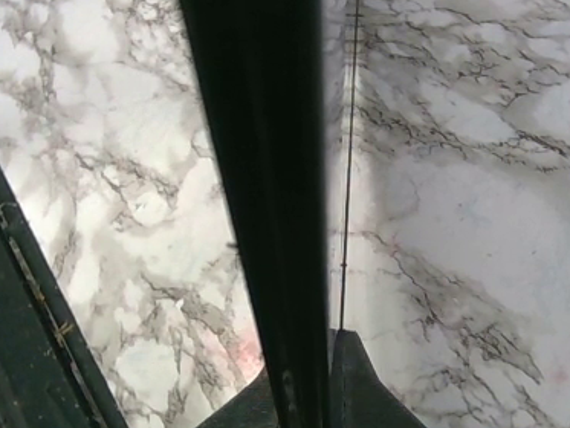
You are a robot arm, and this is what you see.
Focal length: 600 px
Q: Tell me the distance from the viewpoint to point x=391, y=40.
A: 42.3 centimeters
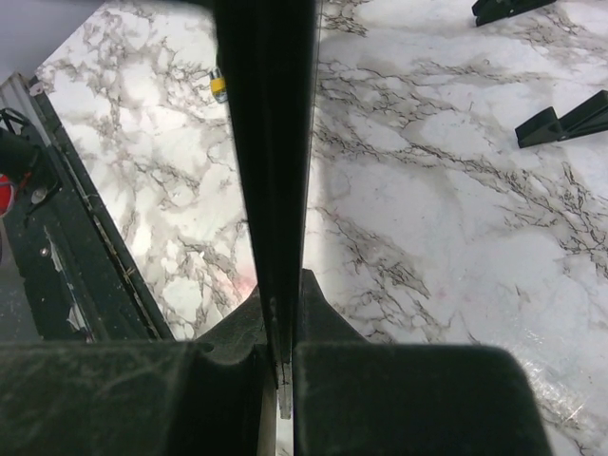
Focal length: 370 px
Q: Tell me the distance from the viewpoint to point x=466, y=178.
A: 32.4 centimeters
